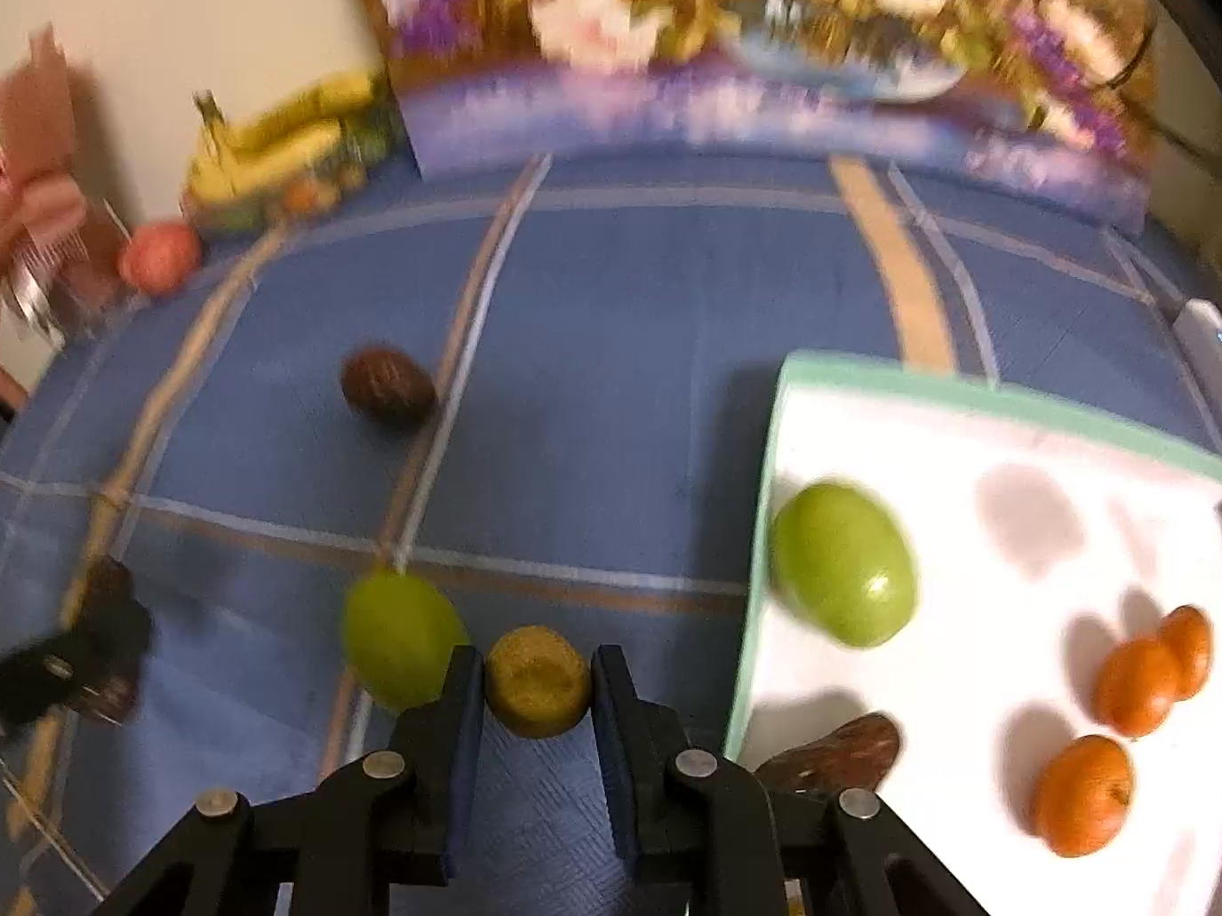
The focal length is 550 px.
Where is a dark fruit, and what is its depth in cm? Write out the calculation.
Position in the image: (382, 382)
Edge pixels: (369, 417), (406, 355)
Size in the image = √((406 − 369)² + (417 − 355)²) = 72 px
Physical size ≈ 3.0 cm
Depth = focal length × physical size / size in the image = 550 × 3.0 / 72 = 22.9 cm
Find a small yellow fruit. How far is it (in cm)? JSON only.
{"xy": [535, 674], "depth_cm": 10.8}
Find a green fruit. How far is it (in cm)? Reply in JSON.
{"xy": [842, 554], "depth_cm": 12.4}
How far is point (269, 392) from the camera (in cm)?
26.5
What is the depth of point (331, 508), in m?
0.218
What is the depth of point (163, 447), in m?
0.277
